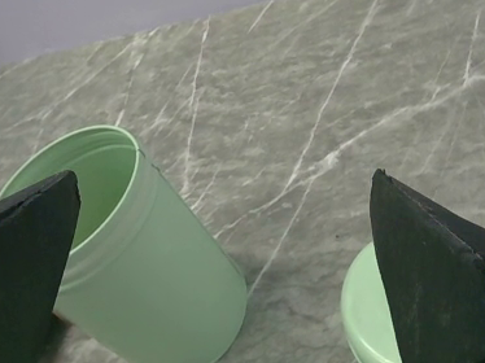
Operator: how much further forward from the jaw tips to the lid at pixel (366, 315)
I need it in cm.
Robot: 2.7 cm.
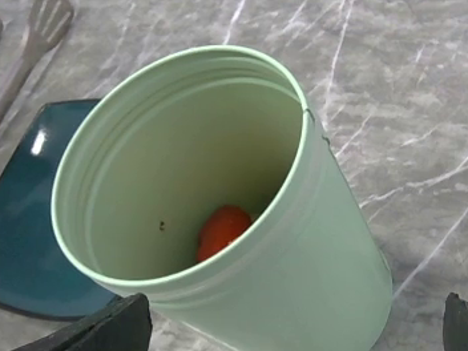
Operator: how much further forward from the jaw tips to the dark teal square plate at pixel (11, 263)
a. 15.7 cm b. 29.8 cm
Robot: a
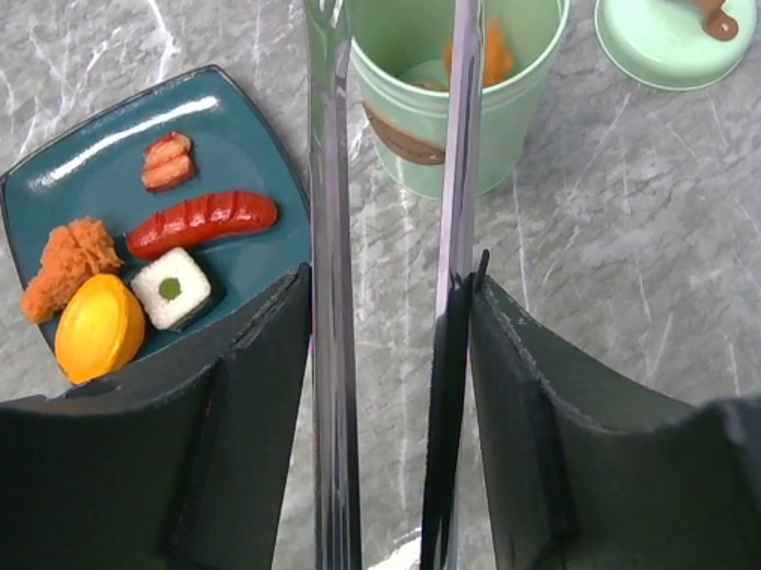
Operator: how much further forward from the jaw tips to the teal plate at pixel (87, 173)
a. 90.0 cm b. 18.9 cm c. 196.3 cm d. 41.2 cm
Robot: b
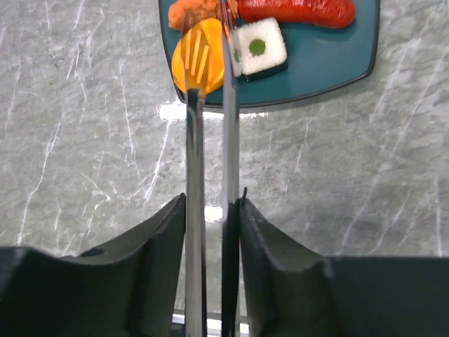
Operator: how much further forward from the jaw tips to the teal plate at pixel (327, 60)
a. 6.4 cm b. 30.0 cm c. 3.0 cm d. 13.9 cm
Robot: d
